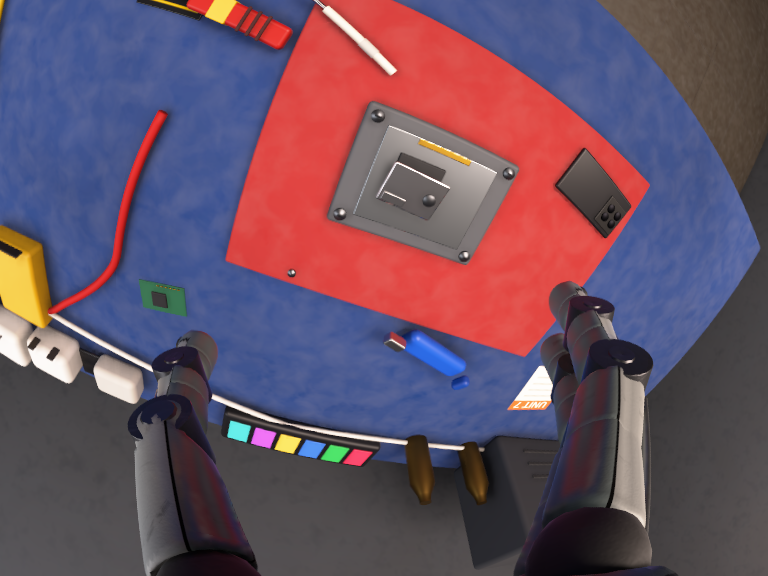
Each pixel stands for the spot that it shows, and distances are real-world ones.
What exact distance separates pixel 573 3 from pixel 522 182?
275 mm

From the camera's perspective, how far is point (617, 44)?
0.315 meters

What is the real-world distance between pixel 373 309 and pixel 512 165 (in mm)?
290

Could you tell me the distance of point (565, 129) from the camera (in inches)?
14.95

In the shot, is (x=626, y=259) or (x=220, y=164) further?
(x=626, y=259)

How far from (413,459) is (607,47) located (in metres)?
0.858

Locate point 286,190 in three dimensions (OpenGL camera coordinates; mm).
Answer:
(-123, 123, -405)

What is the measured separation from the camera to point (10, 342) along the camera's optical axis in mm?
421

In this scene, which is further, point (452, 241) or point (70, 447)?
point (70, 447)

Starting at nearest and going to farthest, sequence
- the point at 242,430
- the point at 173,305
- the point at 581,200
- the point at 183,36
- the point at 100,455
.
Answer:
the point at 183,36
the point at 581,200
the point at 173,305
the point at 242,430
the point at 100,455

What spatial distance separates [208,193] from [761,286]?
99.28 inches

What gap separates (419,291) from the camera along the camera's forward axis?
0.508 metres

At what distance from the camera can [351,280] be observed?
48.8 centimetres

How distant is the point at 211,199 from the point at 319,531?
41.74 inches

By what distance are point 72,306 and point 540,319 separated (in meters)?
0.908

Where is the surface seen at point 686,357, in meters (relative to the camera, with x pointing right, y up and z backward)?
(1.896, -0.436, -1.511)

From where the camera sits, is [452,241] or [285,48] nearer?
[285,48]

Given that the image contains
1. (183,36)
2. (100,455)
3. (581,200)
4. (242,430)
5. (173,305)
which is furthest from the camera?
(100,455)

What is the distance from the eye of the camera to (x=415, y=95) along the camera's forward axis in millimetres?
353

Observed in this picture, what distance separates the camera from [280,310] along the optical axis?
20.62 inches

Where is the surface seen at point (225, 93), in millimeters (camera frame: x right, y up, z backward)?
(-193, 237, -338)

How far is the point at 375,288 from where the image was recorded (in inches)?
19.65

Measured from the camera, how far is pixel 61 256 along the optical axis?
0.421m
